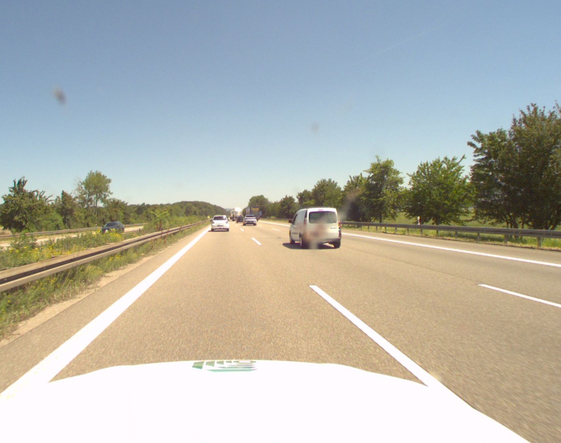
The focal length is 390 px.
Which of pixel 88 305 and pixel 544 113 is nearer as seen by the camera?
pixel 88 305

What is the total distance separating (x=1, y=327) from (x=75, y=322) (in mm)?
951

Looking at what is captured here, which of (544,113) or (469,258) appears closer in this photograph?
(469,258)

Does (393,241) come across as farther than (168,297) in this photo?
Yes

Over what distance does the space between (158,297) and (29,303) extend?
2.21 meters

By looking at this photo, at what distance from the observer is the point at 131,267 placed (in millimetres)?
11449

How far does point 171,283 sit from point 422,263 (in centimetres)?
776

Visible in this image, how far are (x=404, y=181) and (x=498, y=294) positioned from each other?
40.9 m

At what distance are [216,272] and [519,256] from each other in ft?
34.9

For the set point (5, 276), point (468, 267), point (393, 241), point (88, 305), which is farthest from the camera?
point (393, 241)

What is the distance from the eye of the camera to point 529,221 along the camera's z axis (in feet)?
80.0

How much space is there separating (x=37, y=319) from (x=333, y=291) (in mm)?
5209

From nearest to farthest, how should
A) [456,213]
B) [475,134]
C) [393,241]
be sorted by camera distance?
[393,241] → [475,134] → [456,213]

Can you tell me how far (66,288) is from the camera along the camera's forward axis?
7.15 metres

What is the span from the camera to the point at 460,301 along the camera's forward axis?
7286 millimetres

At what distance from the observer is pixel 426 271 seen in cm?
1085

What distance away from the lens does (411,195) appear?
122 ft

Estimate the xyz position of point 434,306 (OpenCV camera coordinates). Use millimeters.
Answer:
(2399, 1339, 6859)

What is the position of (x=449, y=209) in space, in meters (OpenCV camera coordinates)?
(14.28, -1.08, 37.00)

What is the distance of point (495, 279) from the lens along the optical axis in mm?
9779

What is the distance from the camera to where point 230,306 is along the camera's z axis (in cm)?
660

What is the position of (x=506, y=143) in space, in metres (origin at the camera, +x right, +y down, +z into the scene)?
(12.92, -4.54, 25.37)

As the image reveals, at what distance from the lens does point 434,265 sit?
483 inches
